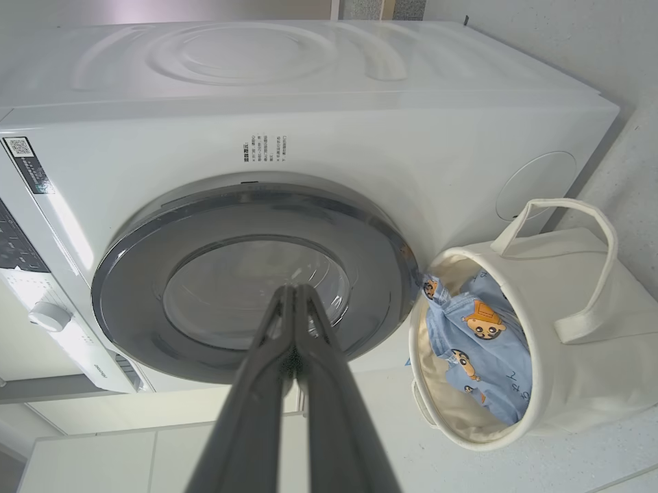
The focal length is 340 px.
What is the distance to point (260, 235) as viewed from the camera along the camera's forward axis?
1.330ft

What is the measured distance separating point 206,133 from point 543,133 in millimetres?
388

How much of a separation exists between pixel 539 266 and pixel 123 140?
18.50 inches

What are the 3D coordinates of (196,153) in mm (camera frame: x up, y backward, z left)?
(98, -341, 140)

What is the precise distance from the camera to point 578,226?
0.507 metres

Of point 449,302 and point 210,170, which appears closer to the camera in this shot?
point 210,170

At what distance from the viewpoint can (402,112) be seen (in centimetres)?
36.0

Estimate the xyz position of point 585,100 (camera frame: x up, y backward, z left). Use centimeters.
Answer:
(17.6, -42.3, -30.7)

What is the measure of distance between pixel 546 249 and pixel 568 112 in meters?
0.161

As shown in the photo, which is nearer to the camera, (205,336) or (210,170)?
(210,170)

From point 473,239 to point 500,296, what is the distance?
3.74 inches

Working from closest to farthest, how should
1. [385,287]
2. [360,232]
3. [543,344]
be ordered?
[543,344] → [360,232] → [385,287]

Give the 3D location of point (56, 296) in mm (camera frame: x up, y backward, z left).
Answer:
(-75, -450, 400)

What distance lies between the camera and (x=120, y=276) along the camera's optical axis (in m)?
0.399

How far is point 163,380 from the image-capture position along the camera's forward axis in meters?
0.665

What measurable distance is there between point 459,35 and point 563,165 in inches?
14.50

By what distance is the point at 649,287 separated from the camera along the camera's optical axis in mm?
432

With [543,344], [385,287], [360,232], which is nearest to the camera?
[543,344]

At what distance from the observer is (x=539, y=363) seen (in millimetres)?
333

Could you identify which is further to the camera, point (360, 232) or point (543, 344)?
point (360, 232)

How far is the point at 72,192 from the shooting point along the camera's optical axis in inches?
13.46

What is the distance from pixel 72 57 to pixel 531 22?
0.717 m

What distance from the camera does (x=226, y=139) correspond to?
0.339 metres
